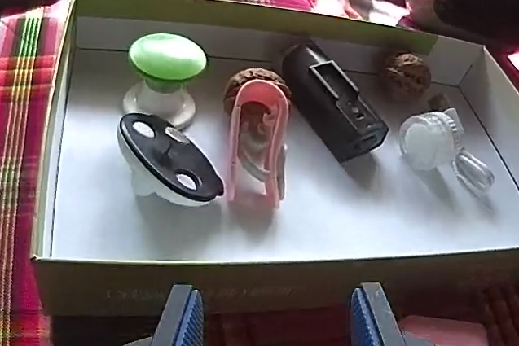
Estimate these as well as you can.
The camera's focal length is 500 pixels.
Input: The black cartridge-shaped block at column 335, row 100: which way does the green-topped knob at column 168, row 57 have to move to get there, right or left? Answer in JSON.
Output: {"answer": "right"}
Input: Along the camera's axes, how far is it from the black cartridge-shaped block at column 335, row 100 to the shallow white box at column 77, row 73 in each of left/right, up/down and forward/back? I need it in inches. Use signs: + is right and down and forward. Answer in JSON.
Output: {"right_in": -4.8, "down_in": -0.5, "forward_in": -0.3}
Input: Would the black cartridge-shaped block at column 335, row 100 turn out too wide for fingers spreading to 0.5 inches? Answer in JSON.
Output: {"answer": true}
